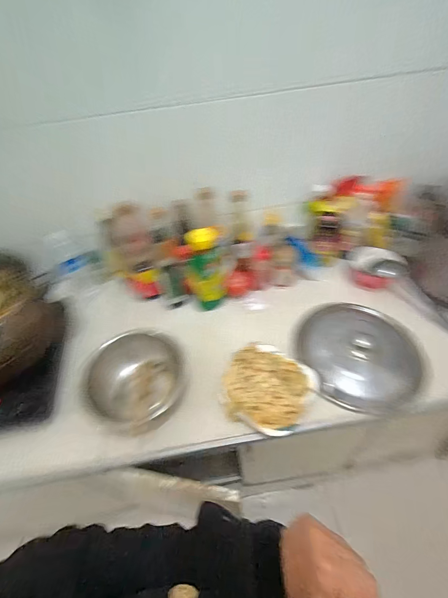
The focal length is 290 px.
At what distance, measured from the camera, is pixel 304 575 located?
0.802 feet

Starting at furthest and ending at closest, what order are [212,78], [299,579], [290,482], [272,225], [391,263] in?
[290,482] > [212,78] > [272,225] > [391,263] > [299,579]

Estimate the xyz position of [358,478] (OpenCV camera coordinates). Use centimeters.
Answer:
(48.1, 64.2, 105.3)

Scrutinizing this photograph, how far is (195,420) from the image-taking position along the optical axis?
79.4 centimetres

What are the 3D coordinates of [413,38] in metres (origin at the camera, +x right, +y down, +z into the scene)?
(0.585, -0.804, 0.907)

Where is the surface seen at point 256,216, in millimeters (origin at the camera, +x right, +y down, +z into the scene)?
(101, -255, 904)

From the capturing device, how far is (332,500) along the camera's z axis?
107.2cm

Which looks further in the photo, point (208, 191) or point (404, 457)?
point (404, 457)

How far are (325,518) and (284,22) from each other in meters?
1.697

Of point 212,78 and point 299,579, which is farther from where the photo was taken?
point 212,78

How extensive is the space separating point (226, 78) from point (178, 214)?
22.72 inches

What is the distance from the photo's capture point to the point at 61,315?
0.788m

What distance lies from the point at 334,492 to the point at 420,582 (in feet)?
1.036

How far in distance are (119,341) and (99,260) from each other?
31.9 centimetres

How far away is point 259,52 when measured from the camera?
998 millimetres

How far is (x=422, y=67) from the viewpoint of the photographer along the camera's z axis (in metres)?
0.942

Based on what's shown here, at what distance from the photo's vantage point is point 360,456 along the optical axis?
1053mm

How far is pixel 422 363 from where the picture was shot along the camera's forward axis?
2.211ft

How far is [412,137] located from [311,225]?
580 millimetres

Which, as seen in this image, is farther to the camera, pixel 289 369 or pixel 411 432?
pixel 411 432

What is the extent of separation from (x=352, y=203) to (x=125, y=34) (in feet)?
2.628

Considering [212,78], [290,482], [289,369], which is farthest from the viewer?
[290,482]

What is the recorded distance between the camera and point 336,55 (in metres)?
0.990
